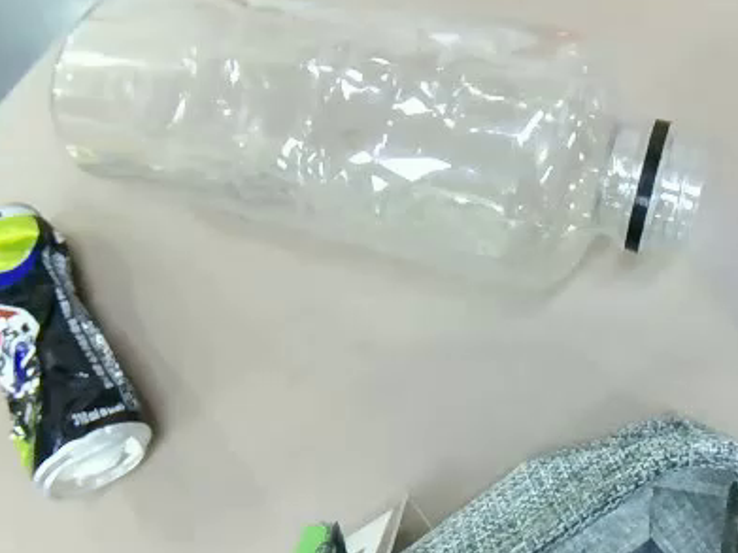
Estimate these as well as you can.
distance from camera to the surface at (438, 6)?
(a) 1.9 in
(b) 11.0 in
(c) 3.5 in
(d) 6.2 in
(b)
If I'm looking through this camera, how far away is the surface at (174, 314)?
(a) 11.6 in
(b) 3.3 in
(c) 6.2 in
(a)
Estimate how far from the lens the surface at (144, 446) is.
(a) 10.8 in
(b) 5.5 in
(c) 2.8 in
(a)
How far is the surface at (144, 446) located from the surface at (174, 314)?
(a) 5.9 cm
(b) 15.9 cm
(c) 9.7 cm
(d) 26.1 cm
(a)
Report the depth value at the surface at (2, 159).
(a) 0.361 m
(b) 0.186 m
(a)
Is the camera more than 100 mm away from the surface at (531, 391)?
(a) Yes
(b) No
(a)
